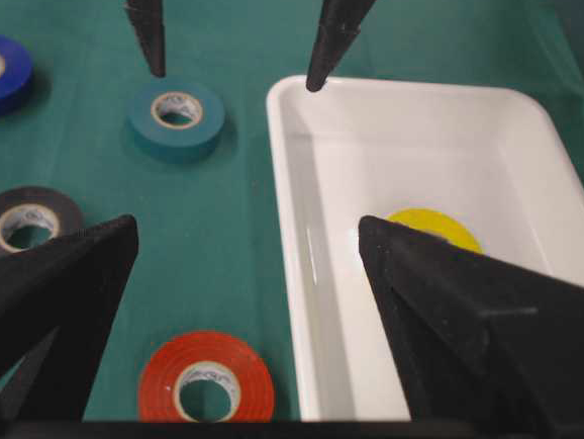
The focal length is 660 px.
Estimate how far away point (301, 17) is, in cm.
58.5
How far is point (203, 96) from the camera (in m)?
0.48
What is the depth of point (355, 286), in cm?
42.7
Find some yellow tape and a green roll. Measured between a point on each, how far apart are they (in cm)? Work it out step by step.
Yellow tape: pixel (419, 218), depth ~ 44.4 cm
Green roll: pixel (177, 115), depth ~ 48.6 cm
Offset in the image plane ~ 18.5 cm
Depth offset = 48.6 - 44.4 = 4.2 cm
Straight-line distance = sqrt(offset in the image plane**2 + depth offset**2) = sqrt(18.5**2 + 4.2**2) = 19.0 cm
